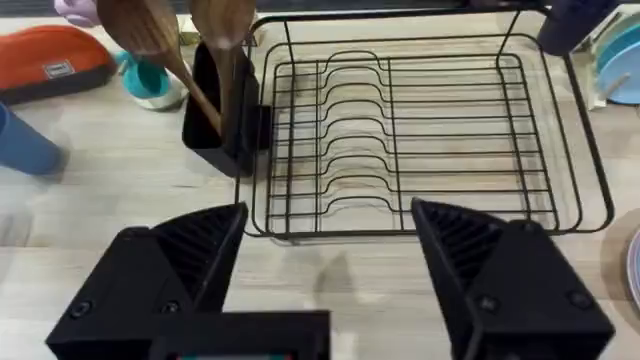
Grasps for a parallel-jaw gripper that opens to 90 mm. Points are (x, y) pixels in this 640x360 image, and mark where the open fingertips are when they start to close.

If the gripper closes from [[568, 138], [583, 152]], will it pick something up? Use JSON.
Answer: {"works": false, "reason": "too_narrow"}

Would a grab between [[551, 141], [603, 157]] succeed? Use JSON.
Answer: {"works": true}

